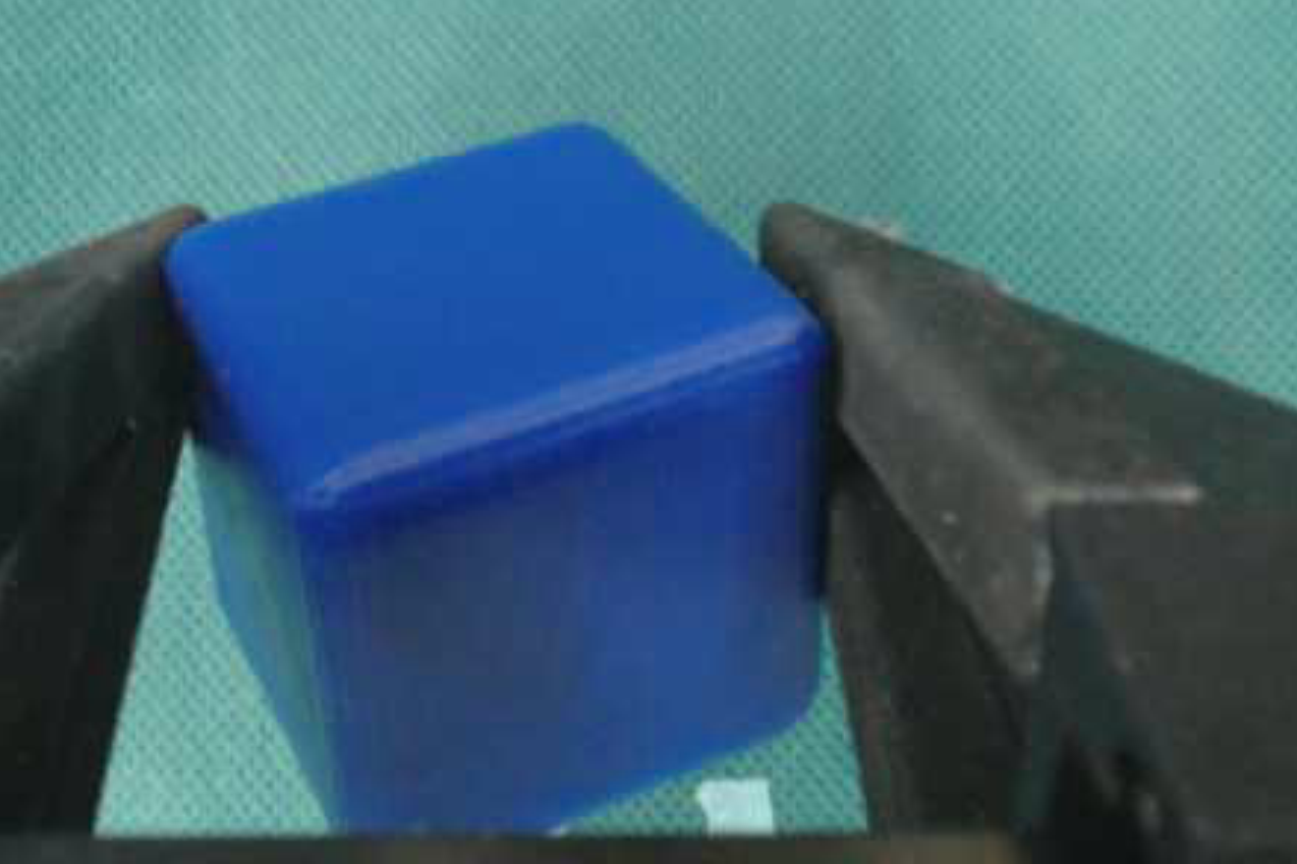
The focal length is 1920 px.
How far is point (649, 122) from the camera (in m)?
0.22
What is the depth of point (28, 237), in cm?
21.7
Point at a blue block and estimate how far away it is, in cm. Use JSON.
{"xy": [508, 467], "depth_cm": 11.6}
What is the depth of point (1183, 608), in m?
0.08
